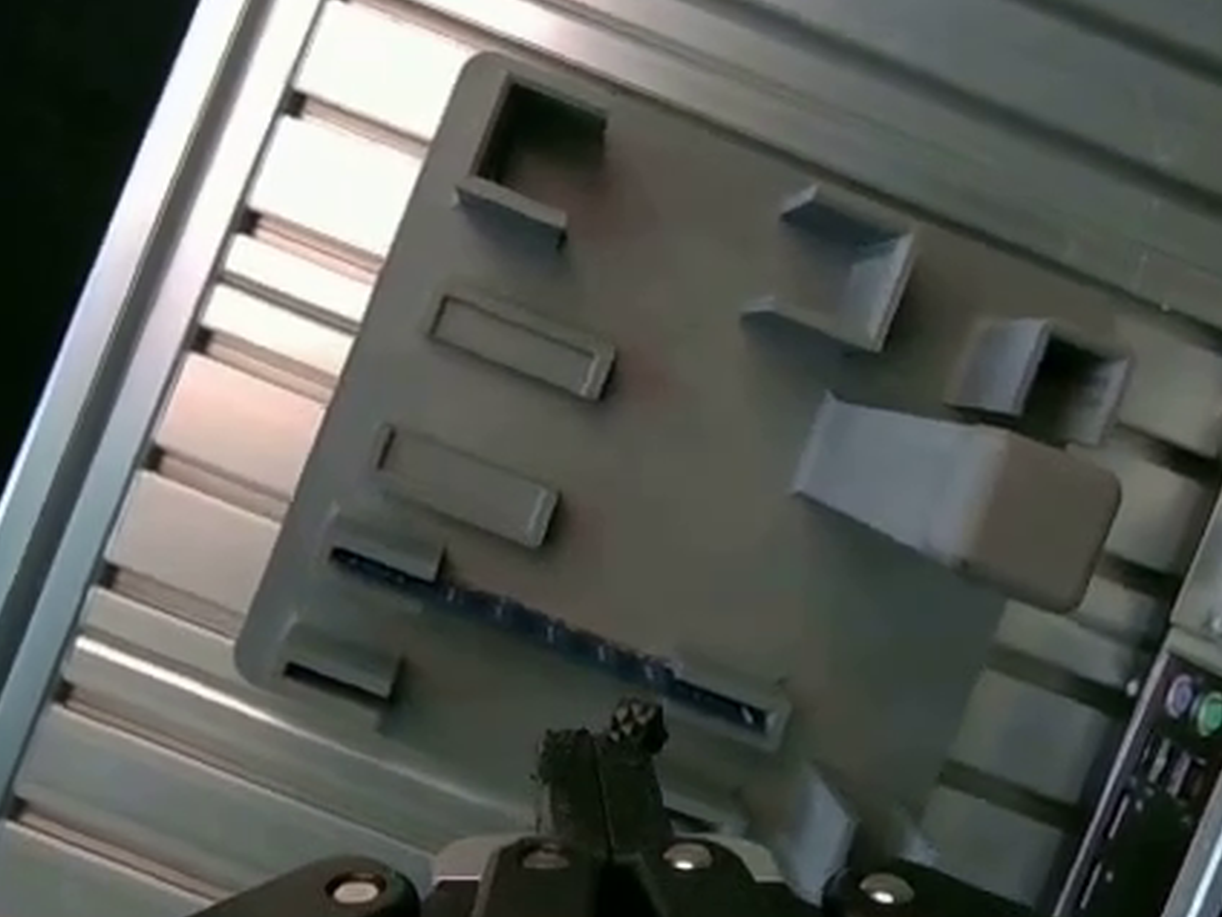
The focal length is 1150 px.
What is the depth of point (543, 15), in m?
0.358
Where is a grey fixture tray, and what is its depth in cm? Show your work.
Pixel: (560, 508)
Edges: (352, 356), (999, 610)
Size in the image = sqrt((999 - 352)^2 + (610 - 356)^2) = 695 px
Real size: about 21.5 cm
Depth = focal length * real size / size in the image = 1150 * 21.5 / 695 = 35.6 cm
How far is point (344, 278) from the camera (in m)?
0.358
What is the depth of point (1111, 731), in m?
0.359
